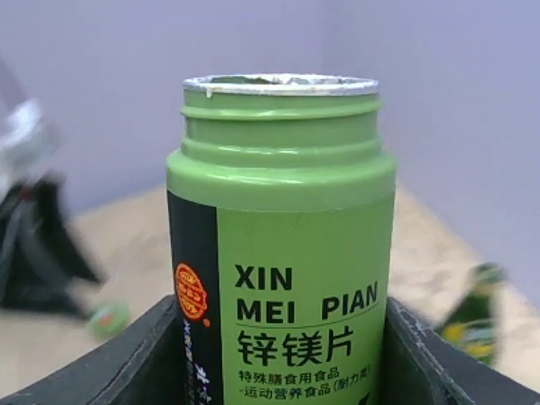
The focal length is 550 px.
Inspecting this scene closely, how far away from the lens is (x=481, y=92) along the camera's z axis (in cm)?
65.8

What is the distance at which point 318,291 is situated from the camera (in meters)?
0.103

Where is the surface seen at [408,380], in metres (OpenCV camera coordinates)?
(0.027, 0.035, 0.104)

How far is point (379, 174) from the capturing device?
104 mm

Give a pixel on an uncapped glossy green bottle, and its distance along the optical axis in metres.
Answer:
(278,318), 0.104 metres

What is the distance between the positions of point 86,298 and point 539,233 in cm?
59.0

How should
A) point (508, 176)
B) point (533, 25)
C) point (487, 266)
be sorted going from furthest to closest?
point (508, 176), point (533, 25), point (487, 266)

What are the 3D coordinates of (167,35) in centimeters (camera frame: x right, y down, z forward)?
(-15.0, -24.5, 82.7)

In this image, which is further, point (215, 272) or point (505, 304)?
point (505, 304)

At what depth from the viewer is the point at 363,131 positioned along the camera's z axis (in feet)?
0.338

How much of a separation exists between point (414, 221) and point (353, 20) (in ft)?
1.070

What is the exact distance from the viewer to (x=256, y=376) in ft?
0.353

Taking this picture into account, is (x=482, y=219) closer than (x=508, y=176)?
No

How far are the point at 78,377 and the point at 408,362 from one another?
61 mm

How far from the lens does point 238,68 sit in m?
0.909

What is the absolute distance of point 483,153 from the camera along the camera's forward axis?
0.686m

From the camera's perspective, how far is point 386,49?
809 mm

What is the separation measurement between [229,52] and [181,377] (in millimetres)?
810
